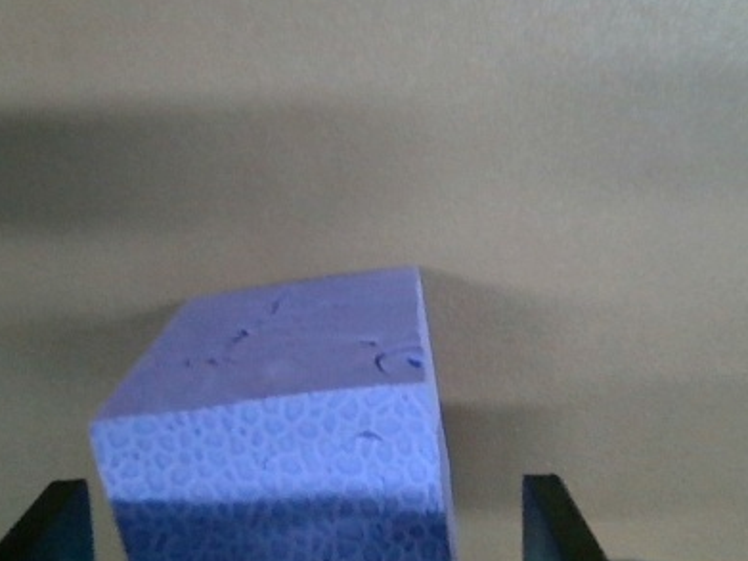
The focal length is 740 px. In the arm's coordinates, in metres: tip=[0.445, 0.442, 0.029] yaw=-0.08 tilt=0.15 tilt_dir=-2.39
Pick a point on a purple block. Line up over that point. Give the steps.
Purple block: at (287, 521)
Where the gripper would land: (309, 487)
Gap right in the image ≈ 0.001 m
Gap up in the image ≈ 0.015 m (measured in the arm's xy plane; from this camera angle, the point appears below the landing spot)
Image right, in the arm's axes = (cos(yaw), sin(yaw)) = (cos(-0.08), sin(-0.08)) = (0.997, -0.080)
Image up, in the arm's axes = (-sin(yaw), cos(yaw)) = (0.080, 0.997)
Move = gap right × image right + gap up × image up = 0.001 × (0.997, -0.080) + 0.015 × (0.080, 0.997) = (0.002, 0.015) m
New position = tip + move = (0.445, 0.442) + (0.002, 0.015) = (0.447, 0.457) m
Distance to move = √(0.002² + 0.015²) = 0.015 m
Already lined up (within 0.02 m)? 0.015 < 0.02, so yes
